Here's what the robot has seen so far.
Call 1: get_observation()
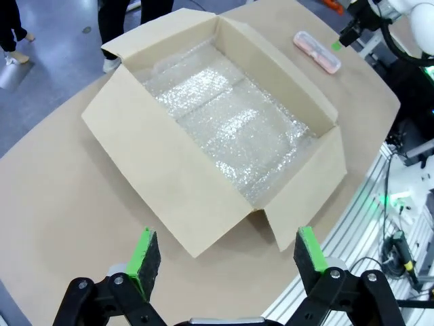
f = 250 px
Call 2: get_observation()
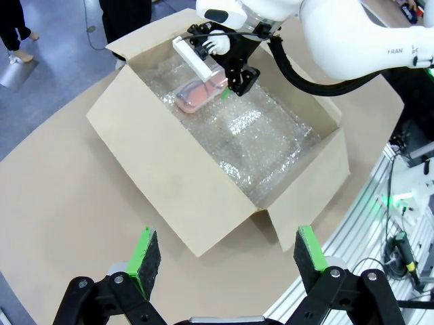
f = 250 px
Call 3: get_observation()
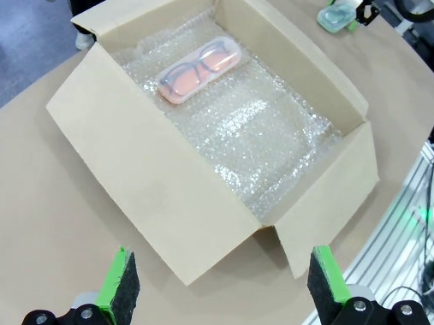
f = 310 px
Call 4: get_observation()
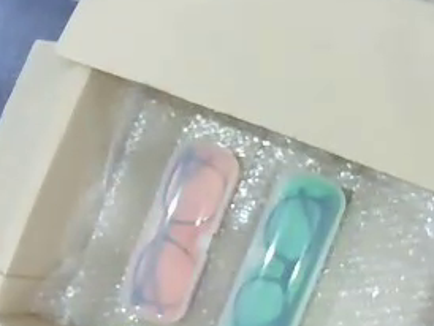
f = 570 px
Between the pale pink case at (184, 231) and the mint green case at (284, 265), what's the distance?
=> 10.1 cm
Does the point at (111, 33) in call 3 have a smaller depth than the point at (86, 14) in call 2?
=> yes
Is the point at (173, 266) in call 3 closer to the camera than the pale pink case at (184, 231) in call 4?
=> yes
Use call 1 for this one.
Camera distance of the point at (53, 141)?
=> 42.1 cm
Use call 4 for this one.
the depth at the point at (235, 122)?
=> 51.0 cm
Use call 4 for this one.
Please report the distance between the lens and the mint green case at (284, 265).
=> 45.8 cm
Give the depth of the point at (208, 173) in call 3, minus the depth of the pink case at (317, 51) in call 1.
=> -27.2 cm
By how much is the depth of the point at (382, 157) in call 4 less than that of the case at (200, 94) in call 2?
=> 9.9 cm
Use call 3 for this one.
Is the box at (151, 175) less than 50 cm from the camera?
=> yes
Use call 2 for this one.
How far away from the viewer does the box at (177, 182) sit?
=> 38.7 cm
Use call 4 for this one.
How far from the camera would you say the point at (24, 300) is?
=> 50.2 cm
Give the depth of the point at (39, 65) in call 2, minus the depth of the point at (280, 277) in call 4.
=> 94.6 cm
